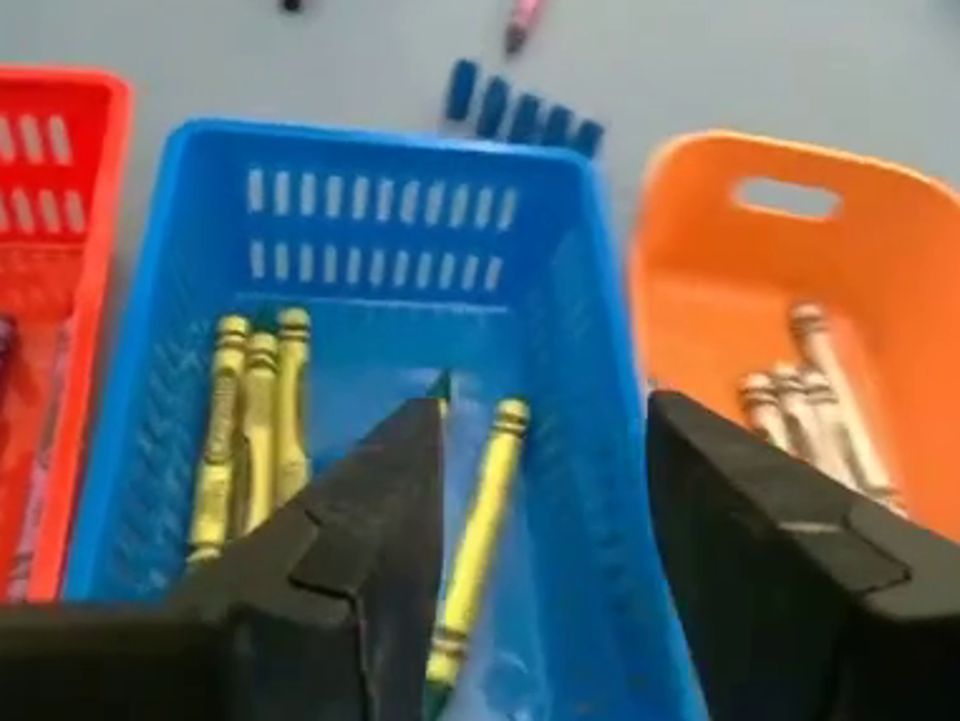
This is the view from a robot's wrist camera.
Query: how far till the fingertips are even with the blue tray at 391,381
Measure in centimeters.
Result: 12.0
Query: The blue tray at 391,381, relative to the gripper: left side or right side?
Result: left
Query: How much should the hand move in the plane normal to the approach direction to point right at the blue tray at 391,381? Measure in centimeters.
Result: 3.2 left, 4.8 down
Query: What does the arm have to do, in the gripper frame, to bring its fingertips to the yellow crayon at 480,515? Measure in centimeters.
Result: 0.7 left, 6.8 down, 8.4 forward
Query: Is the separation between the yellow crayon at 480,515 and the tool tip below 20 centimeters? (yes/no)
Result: yes
